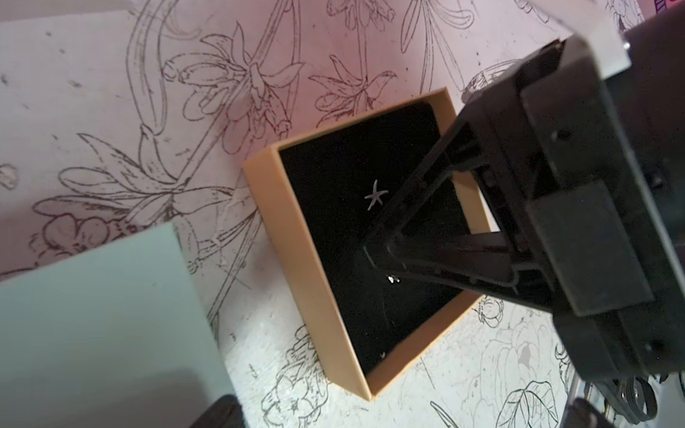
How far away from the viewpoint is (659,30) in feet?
0.271

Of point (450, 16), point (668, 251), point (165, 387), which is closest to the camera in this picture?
point (668, 251)

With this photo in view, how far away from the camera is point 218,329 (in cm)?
14.8

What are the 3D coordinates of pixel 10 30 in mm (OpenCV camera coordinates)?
(-93, -49, 127)

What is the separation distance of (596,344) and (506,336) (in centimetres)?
15.1

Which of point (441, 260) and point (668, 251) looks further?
point (441, 260)

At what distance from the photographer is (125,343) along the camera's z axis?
0.103 m

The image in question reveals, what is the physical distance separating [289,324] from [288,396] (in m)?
0.025

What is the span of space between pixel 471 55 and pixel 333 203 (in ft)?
0.471

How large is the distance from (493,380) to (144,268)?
18.8 centimetres

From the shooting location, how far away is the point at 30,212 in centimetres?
12.6

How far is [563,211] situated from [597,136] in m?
0.015

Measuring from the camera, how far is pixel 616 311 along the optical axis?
7.6 cm

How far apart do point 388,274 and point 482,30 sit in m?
0.167

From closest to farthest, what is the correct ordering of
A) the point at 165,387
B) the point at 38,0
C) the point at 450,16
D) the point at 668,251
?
the point at 668,251 < the point at 165,387 < the point at 38,0 < the point at 450,16

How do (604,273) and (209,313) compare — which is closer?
(604,273)

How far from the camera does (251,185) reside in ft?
0.504

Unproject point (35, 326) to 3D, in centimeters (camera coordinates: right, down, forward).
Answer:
(-6.3, 2.2, 9.5)

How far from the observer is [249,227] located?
6.12 inches

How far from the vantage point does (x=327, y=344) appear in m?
0.155

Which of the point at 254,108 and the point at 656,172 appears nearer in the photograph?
the point at 656,172

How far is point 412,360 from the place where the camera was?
155 mm

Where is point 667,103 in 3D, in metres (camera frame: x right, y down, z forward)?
(0.073, -0.023, 0.077)
